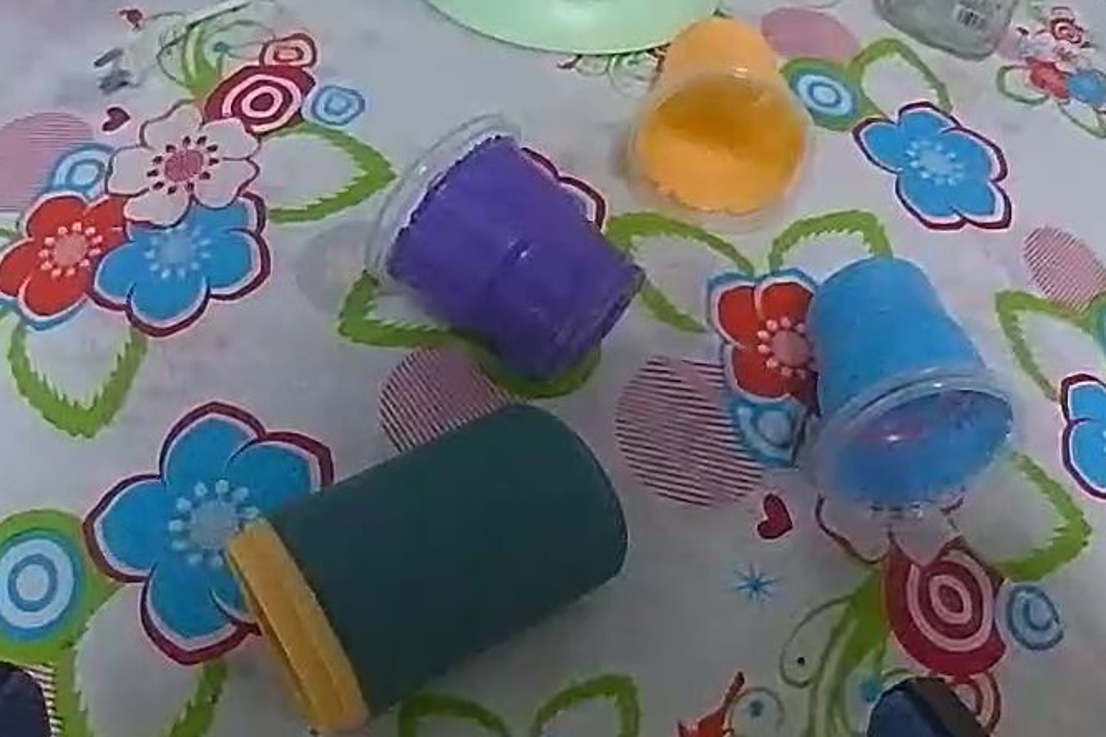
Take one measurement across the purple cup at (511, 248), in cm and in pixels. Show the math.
Actual size ≈ 6.5 cm
Edge pixels: (441, 319), (569, 191)
Size in the image = √((569 − 441)² + (319 − 191)²) = 181 px
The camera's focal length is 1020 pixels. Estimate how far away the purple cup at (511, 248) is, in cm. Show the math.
Depth = focal length × actual size ÷ size in the image = 1020 × 6.5 ÷ 181 = 36.6 cm
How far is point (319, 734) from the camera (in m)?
0.305
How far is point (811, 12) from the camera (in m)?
0.534
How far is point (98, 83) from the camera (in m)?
0.478
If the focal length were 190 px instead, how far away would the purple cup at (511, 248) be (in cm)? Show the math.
Depth = focal length × actual size ÷ size in the image = 190 × 6.5 ÷ 181 = 6.8 cm
